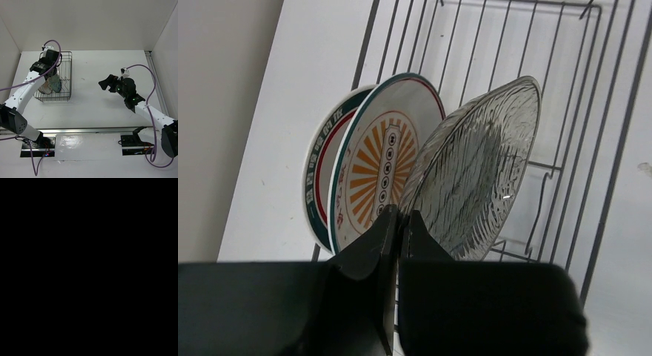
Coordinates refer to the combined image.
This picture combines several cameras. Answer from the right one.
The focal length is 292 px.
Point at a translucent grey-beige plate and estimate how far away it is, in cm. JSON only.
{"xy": [474, 179], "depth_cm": 18.8}
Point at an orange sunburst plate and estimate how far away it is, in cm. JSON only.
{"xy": [374, 179], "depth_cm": 26.6}
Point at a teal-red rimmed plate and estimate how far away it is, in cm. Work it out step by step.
Position in the image: (319, 174)
Edge pixels: (311, 230), (348, 94)
Size in pixels = √((348 - 311)² + (230 - 94)²) = 141 px
Real size ≈ 11.8 cm
Depth = focal length · real size / size in pixels = 292 · 11.8 / 141 = 24.4 cm
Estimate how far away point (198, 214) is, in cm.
43.1
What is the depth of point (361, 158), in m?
0.243
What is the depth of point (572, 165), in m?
0.345
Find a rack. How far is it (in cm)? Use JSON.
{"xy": [593, 148], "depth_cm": 34.1}
